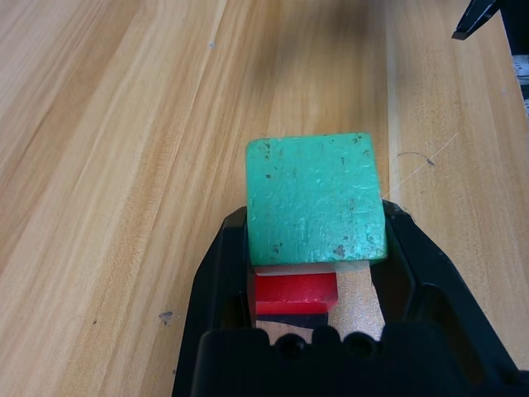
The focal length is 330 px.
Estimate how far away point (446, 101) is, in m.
0.226
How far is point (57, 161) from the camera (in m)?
0.223
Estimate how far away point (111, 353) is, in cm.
17.0
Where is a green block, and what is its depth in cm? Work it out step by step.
Pixel: (316, 221)
Opposite edges: (247, 208), (380, 199)
Apparent size = √((380 − 247)² + (208 − 199)²) = 133 px
Real size ≈ 4.3 cm
Distance = focal length × real size / apparent size = 330 × 4.3 / 133 = 10.7 cm
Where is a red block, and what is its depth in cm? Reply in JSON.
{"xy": [300, 294], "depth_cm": 13.8}
